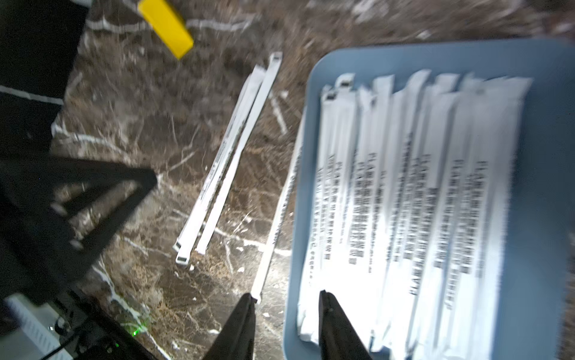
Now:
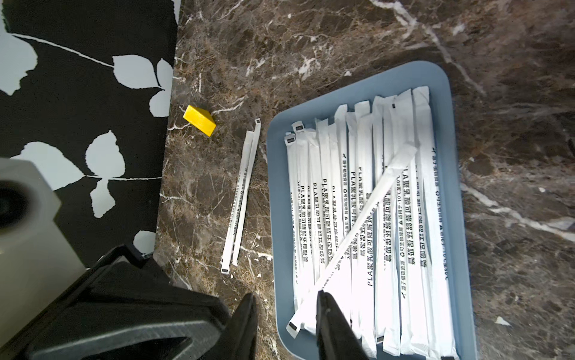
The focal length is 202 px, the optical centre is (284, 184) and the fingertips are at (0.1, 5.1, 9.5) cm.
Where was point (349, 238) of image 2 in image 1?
[394, 237]
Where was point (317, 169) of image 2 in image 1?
[364, 144]
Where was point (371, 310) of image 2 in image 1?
[407, 321]
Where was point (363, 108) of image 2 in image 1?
[448, 83]
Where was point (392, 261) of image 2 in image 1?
[442, 268]
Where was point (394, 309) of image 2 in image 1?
[433, 319]
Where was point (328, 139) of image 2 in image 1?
[387, 109]
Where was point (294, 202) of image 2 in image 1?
[322, 182]
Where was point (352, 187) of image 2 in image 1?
[411, 177]
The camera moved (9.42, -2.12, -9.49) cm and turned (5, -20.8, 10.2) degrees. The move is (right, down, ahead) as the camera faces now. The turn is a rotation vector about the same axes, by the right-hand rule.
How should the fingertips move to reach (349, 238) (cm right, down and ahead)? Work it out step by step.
In image 1: (394, 237)
Lens distortion: small
Without the rotation = (394, 237) rotated by (-5, 20.8, -10.2) degrees = (540, 243)
Parallax in x = 540 − 349 = 191 px
Pixels from centre = 540 − 284 = 256 px
Depth = (focal length × move right − pixels from centre × move ahead) ÷ parallax = (202 × 9.42 − 256 × (-9.49)) ÷ 191 = (1902.84 − (-2429.44)) ÷ 191 = 4332.28 ÷ 191 = 22.7 cm
Right of the camera ≈ 7.3 cm
Down from the camera ≈ 5.6 cm
Offset = (right, down, depth) − fingertips = (7.3, 5.6, 22.7) − (0.1, 5.1, 9.5) = (7.2, 0.5, 13.2) cm
If I closed now, would that point be between the fingertips? no
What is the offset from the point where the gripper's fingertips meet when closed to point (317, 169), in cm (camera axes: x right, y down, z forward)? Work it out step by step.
In image 1: (364, 144)
Lens distortion: small
Without the rotation = (364, 144) rotated by (-5, 20.8, -10.2) degrees = (455, 131)
Parallax in x = 455 − 317 = 138 px
Pixels from centre = 455 − 284 = 171 px
Depth = (focal length × move right − pixels from centre × move ahead) ÷ parallax = (202 × 9.42 − 171 × (-9.49)) ÷ 138 = (1902.84 − (-1622.79)) ÷ 138 = 3525.63 ÷ 138 = 25.5 cm
Right of the camera = (x − centre x) × depth ÷ focal length = (317 − 284) × 25.5 ÷ 202 = 4.2 cm
Down from the camera = (y − centre y) × depth ÷ focal length = (169 − 184) × 25.5 ÷ 202 = -1.9 cm
Offset = (right, down, depth) − fingertips = (4.2, -1.9, 25.5) − (0.1, 5.1, 9.5) = (4.1, -7.0, 16.0) cm
If I closed now, would that point be between the fingertips? no
